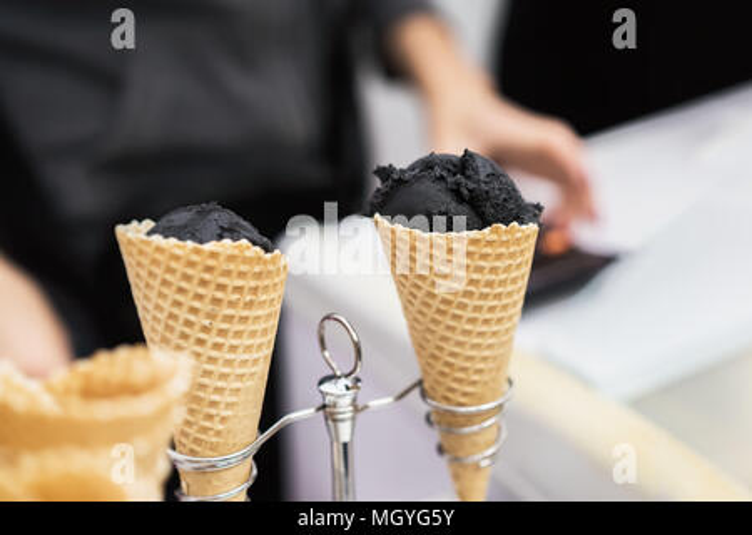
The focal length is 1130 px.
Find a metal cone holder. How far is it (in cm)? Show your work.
Position in the image: (345, 422)
Endpoints: (171, 455), (508, 395)
Size in the image = sqrt((508 - 171)^2 + (455 - 395)^2) = 342 px
Physical size ≈ 12.1 cm
Depth = focal length * physical size / size in the image = 1130 * 12.1 / 342 = 40.0 cm
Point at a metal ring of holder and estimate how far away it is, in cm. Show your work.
Position in the image: (472, 428)
Endpoints: (428, 425), (503, 425)
Size in the image = 503 - 428 = 75 px
Physical size ≈ 2.8 cm
Depth = focal length * physical size / size in the image = 1130 * 2.8 / 75 = 42.2 cm
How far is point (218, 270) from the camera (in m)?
0.348
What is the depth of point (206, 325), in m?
0.359
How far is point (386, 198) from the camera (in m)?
0.368
